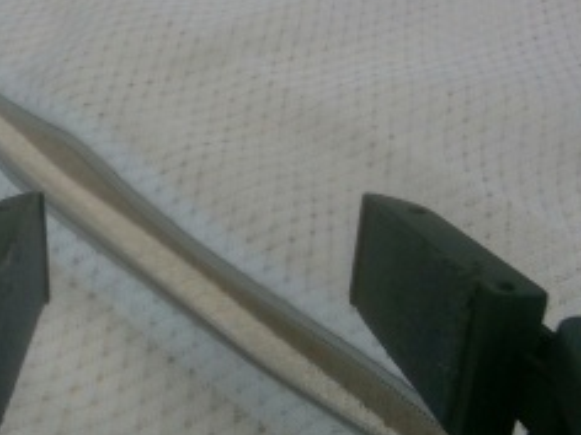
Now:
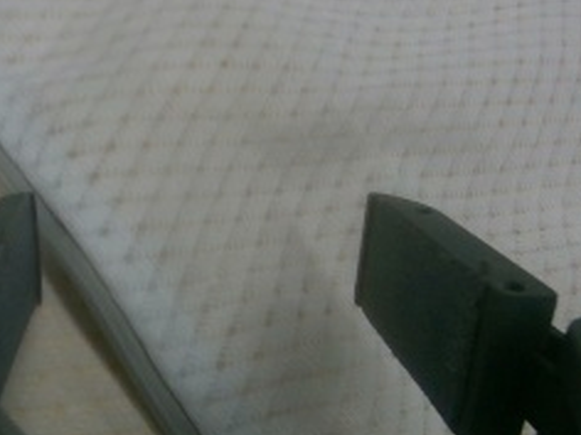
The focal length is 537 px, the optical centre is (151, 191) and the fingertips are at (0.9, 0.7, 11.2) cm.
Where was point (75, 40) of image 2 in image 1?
[47, 44]
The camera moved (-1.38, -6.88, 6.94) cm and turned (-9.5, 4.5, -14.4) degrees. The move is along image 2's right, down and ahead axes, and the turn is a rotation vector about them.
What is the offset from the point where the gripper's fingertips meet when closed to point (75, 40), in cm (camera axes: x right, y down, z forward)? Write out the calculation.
Same point in image 1: (47, 44)
Lens distortion: small
With the camera's turn undone = (47, 44) rotated by (9.5, -4.5, 14.4) degrees = (50, -89)
Disparity in y = -89 − 40 = -129 px
Pixels from centre = -89 − 191 = -280 px
Depth = (focal length × move down − pixels from centre × move ahead) / disparity = (537 × (-6.88) − (-280) × 6.94) / (-129) = (-3694.56 − (-1943.2)) / (-129) = -1751.36 / (-129) = 13.6 cm
Right of the camera = (x − centre x) × depth / focal length = (75 − 151) × 13.6 / 537 = -1.9 cm
Down from the camera = (y − centre y) × depth / focal length = (40 − 191) × 13.6 / 537 = -3.8 cm
Offset = (right, down, depth) − fingertips = (-1.9, -3.8, 13.6) − (0.9, 0.7, 11.2) = (-2.8, -4.5, 2.4) cm
Between the fingers? no
